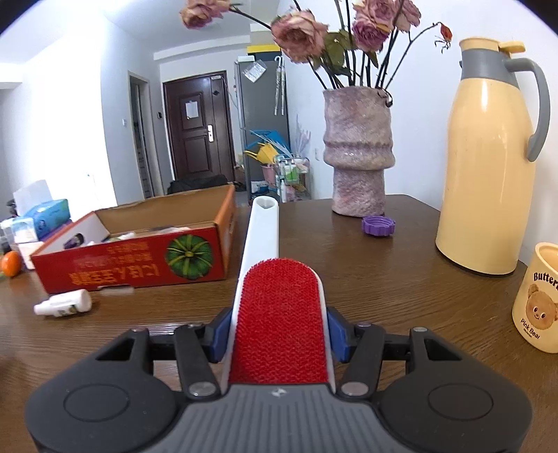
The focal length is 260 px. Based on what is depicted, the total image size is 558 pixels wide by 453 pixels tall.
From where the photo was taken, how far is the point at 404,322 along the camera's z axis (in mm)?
218

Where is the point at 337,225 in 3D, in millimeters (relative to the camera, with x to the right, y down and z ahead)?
(99, -44, 443)

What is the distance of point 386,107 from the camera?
378 mm

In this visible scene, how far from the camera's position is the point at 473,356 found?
16.4cm

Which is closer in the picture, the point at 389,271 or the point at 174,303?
the point at 174,303

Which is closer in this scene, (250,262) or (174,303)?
(250,262)

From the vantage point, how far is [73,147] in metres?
2.006

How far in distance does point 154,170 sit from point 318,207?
12.729ft

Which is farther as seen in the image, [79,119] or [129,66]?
[129,66]

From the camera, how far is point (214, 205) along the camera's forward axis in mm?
492

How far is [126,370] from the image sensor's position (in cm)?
5.6

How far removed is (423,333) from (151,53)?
5.118 m

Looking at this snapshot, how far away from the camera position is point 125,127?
2562 mm

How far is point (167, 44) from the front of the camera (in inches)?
115.62

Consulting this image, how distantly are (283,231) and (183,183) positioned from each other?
1496mm

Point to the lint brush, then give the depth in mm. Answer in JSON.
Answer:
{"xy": [279, 314], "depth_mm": 120}

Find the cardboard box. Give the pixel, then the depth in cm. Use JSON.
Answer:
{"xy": [223, 213], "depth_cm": 31.8}

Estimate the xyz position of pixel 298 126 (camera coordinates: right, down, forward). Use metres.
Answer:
(0.164, -1.175, 2.239)

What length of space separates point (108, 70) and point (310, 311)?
11.063ft
